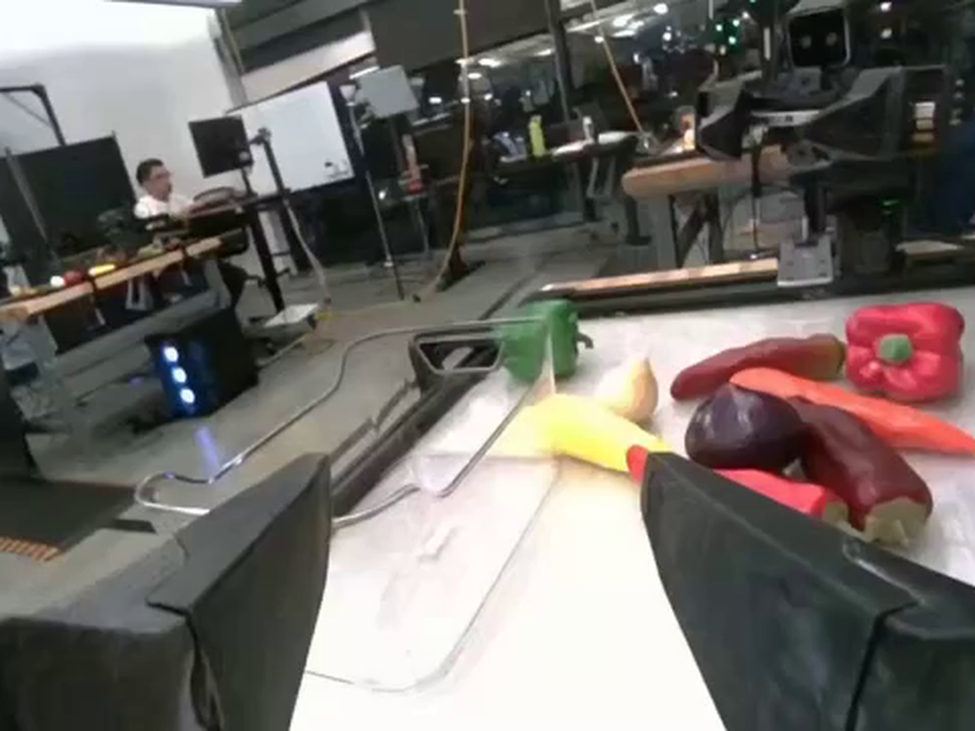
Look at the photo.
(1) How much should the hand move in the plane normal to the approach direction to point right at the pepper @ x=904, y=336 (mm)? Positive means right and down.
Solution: [+306, +70]
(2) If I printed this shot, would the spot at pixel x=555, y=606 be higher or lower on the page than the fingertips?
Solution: lower
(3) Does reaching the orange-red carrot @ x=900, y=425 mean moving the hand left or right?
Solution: right
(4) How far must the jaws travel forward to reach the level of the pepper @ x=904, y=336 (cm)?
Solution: 32.0
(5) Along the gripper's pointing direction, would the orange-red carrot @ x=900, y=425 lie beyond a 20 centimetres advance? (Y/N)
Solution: Y
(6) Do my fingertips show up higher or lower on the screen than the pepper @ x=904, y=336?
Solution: lower
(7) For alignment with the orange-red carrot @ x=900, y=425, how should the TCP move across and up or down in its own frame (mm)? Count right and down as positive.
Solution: [+276, +110]
